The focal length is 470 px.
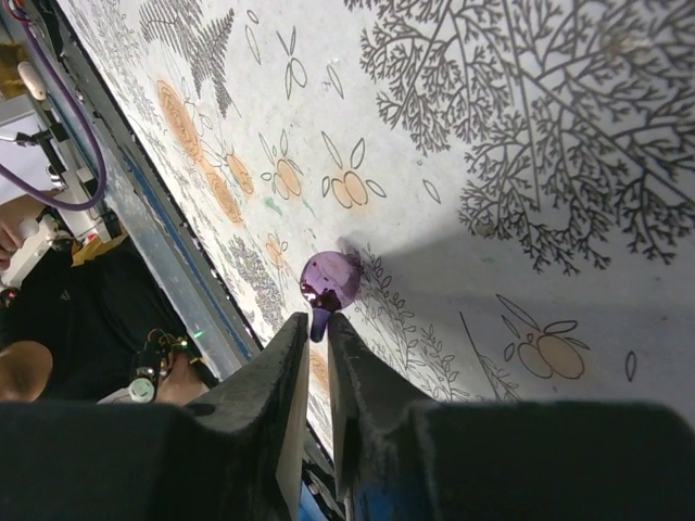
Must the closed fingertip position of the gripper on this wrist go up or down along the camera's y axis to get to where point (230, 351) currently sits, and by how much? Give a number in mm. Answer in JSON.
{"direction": "down", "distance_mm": 74}

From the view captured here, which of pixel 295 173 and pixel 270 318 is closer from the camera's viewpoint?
pixel 295 173

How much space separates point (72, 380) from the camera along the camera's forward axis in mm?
1015

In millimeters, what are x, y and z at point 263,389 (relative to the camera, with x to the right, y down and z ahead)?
(-15, 23, 84)

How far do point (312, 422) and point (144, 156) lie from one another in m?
0.228

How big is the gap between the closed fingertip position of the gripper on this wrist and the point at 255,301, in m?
0.144

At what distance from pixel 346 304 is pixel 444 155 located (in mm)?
67

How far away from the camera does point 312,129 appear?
0.123 meters

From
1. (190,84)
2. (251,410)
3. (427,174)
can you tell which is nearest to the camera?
(251,410)

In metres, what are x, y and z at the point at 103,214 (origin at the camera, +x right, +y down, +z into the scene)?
(-0.506, -0.096, 0.945)

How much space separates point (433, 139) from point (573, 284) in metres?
0.036

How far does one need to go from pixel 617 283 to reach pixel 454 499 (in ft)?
0.187

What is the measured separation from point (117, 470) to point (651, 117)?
2.62 inches

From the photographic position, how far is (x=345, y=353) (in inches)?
4.11

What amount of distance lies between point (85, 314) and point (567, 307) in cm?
120.2

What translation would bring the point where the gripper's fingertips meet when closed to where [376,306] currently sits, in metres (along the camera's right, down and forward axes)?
(0.018, -0.005, 0.000)

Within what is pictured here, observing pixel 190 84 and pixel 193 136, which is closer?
pixel 190 84

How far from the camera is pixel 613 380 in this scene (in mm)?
85

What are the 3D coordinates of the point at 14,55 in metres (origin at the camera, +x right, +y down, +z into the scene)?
(-0.514, -0.316, 0.692)

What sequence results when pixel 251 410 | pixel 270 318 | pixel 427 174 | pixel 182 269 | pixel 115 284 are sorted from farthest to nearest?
pixel 115 284, pixel 182 269, pixel 270 318, pixel 427 174, pixel 251 410

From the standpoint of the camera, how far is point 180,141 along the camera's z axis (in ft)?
0.767

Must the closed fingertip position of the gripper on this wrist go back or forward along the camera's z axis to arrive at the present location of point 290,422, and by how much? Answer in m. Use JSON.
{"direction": "back", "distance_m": 0.050}

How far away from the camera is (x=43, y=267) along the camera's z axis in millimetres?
1093

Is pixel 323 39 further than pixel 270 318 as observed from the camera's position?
No

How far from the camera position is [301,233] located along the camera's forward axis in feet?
0.550

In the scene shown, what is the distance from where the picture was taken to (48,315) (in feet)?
3.442

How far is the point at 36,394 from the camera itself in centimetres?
93.6
